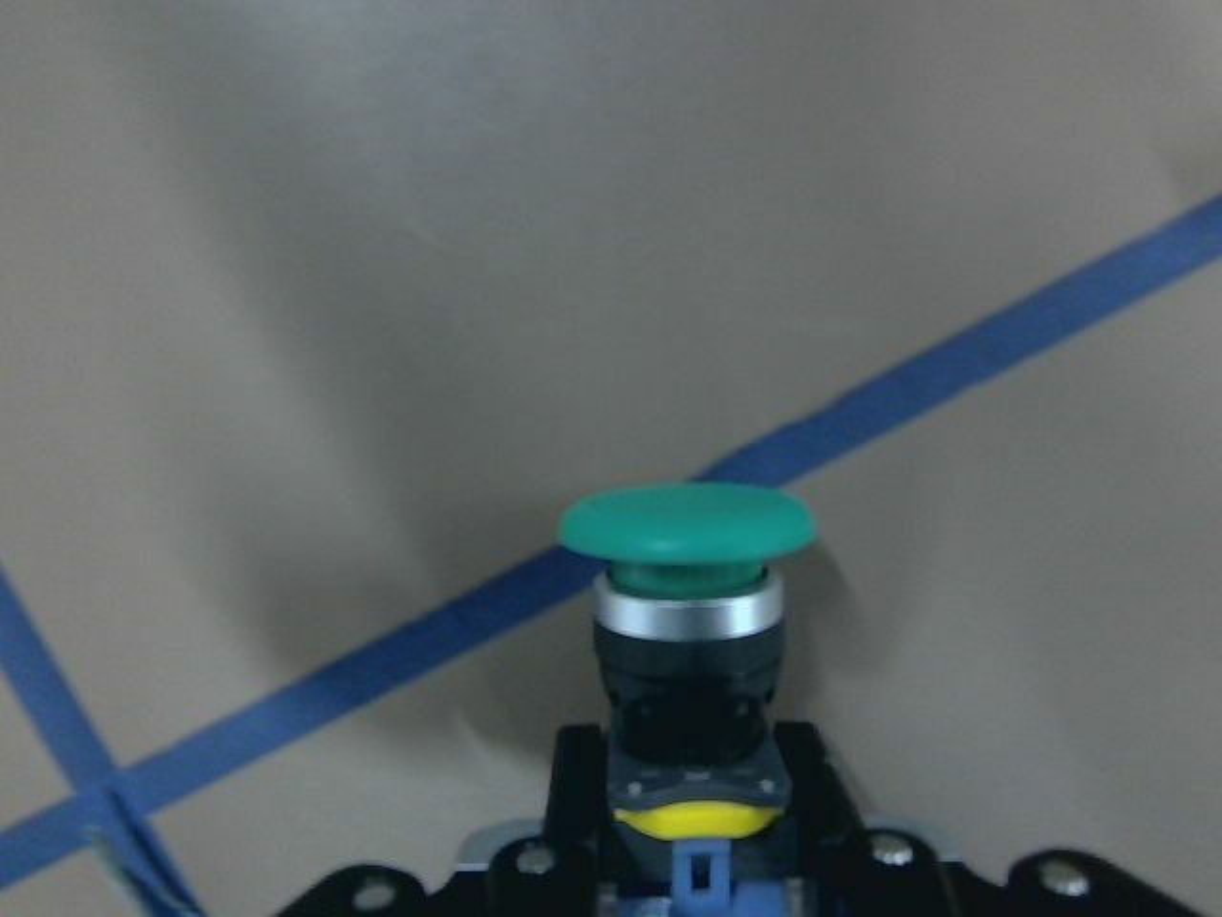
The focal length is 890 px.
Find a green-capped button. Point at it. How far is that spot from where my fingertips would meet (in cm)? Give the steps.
Where the fingertips would meet: pixel (684, 779), depth ≈ 16.0 cm
Green-capped button: pixel (673, 539), depth ≈ 13.5 cm
Forward = object depth − fingertip depth = 13.5 − 16.0 = -2.5 cm
Right of the fingertips ≈ -0.4 cm
Down from the fingertips ≈ -4.6 cm
Distance = √(forward² + right² + down²) = √((-2.5)² + (-0.4)² + (-4.6)²) = 5.3 cm
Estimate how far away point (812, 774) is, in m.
0.137
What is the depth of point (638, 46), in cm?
15.5
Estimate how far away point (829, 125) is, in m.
0.156
